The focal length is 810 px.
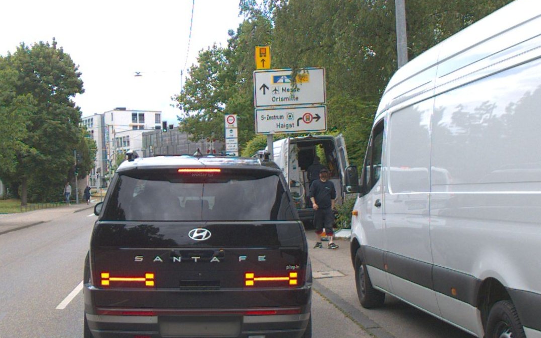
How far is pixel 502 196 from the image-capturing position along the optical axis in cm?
555

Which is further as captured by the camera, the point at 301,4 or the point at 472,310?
the point at 301,4

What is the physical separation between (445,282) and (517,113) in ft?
6.12

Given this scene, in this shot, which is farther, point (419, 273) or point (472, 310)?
point (419, 273)

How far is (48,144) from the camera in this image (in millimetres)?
57575

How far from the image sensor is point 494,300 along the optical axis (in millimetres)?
6023

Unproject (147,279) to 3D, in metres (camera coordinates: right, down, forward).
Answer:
(-0.91, 0.78, 5.99)

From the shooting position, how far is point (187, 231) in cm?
596

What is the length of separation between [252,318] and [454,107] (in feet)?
7.48

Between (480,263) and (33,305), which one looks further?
(33,305)

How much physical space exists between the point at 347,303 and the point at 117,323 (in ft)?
15.8

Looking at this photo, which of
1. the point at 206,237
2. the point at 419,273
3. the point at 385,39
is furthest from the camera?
the point at 385,39

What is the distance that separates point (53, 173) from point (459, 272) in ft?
185

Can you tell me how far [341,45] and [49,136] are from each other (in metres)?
41.7

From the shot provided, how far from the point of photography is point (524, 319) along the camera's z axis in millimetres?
5304

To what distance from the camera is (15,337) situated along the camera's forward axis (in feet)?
25.8

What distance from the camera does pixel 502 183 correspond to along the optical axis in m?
5.62

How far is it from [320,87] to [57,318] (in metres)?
15.1

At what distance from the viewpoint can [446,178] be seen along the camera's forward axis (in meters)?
6.66

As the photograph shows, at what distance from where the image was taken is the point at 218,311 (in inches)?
235

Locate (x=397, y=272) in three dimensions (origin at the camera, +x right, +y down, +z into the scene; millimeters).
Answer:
(1278, 1003, 8386)

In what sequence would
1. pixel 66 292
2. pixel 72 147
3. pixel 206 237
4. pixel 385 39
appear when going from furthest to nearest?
pixel 72 147 > pixel 385 39 > pixel 66 292 > pixel 206 237

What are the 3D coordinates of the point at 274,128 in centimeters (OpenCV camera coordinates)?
(9, -110, 2310)
